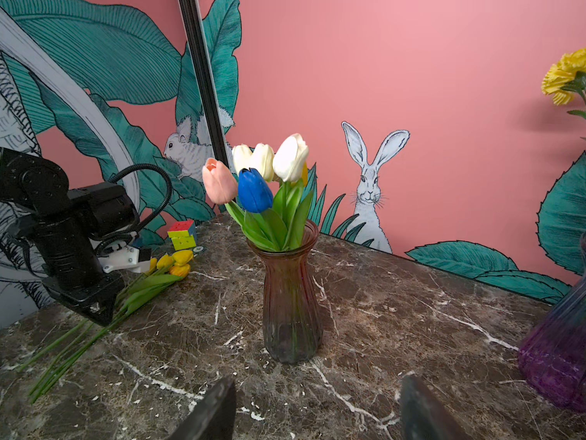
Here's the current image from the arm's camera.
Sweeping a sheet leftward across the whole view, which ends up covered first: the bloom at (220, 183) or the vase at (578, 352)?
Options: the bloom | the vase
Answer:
the vase
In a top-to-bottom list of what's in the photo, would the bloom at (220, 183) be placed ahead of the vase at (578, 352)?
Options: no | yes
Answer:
yes
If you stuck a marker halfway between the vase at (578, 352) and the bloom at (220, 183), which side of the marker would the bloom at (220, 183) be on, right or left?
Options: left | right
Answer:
left
